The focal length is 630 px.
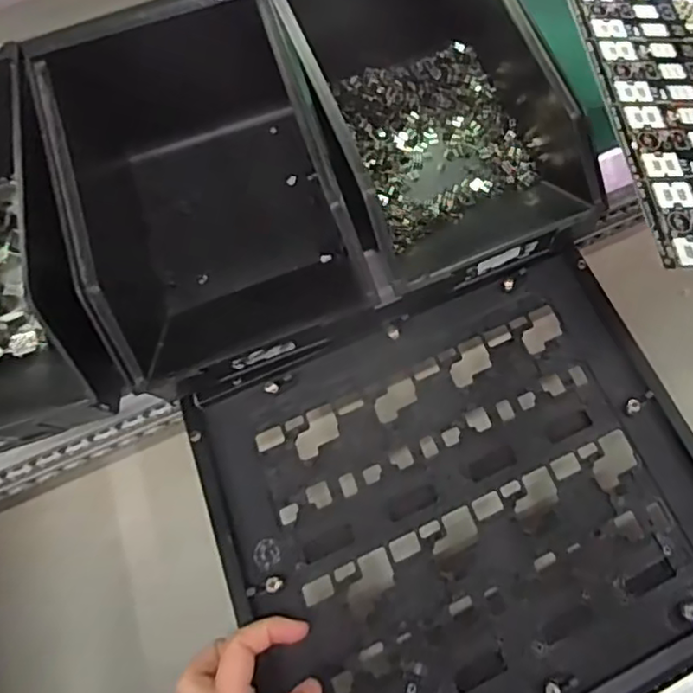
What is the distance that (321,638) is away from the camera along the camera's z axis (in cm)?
40.7

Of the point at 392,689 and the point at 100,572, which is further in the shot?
the point at 100,572

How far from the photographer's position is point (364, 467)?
17.11 inches

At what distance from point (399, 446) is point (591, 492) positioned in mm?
128

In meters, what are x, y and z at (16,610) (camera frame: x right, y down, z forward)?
(-0.234, 0.188, 0.553)

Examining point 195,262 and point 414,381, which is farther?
point 195,262

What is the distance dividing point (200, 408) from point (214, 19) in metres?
0.457

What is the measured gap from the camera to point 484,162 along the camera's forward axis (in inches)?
18.72

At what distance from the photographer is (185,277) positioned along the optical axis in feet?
1.617

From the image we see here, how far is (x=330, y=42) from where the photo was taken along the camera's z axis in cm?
70.9

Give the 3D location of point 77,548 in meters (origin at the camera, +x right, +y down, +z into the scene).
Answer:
(-0.197, 0.148, 0.559)

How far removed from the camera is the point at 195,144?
52.2cm

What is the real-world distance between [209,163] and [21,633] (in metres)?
0.372

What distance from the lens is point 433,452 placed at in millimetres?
428

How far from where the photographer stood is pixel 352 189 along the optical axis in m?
0.363

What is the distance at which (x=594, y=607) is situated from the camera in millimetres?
377

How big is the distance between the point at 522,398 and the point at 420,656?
0.165m

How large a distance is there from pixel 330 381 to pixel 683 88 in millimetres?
304

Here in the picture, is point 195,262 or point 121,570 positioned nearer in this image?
point 195,262

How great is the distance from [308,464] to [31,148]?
25.7 cm

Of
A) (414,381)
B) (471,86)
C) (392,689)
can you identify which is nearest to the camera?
(392,689)

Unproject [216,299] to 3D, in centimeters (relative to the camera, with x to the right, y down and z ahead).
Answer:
(-9.0, -3.8, 48.7)

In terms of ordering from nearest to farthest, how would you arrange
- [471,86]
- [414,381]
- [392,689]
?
[392,689] < [414,381] < [471,86]
